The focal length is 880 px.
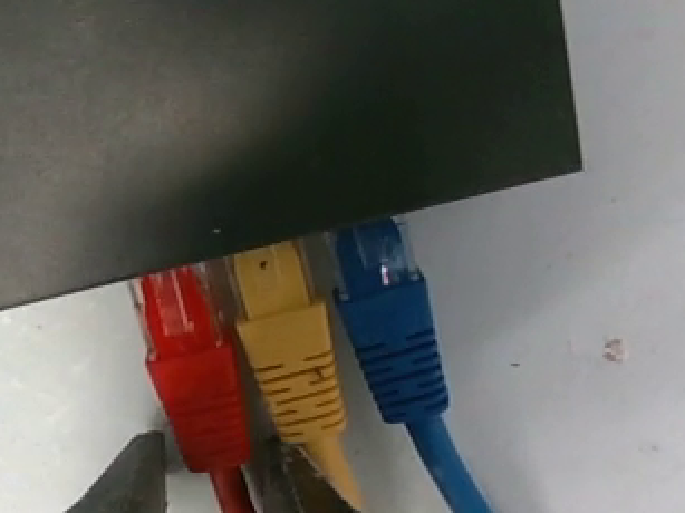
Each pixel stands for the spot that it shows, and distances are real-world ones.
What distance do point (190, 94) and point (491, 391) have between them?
0.073 m

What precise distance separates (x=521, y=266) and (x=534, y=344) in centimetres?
1.3

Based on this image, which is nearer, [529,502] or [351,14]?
[351,14]

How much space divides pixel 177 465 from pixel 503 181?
7.4 centimetres

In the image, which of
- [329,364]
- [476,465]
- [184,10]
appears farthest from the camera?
[476,465]

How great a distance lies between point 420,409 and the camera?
0.134 m

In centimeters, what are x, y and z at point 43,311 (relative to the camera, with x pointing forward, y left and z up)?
(14.2, 5.0, -0.9)

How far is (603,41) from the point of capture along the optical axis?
139 mm

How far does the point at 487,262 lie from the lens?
14.5 centimetres

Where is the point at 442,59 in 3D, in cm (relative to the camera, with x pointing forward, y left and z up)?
(11.1, -1.2, 2.4)

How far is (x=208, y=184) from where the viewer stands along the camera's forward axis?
0.363 feet

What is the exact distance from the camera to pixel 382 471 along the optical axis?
151mm

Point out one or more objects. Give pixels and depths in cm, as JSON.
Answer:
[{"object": "red plug", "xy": [193, 373], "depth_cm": 12.8}]

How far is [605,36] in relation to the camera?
0.139 m

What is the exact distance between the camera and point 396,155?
4.42 inches

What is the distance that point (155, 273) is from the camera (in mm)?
122

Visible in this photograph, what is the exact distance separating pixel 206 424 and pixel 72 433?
0.030 m

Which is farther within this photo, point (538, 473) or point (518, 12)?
point (538, 473)
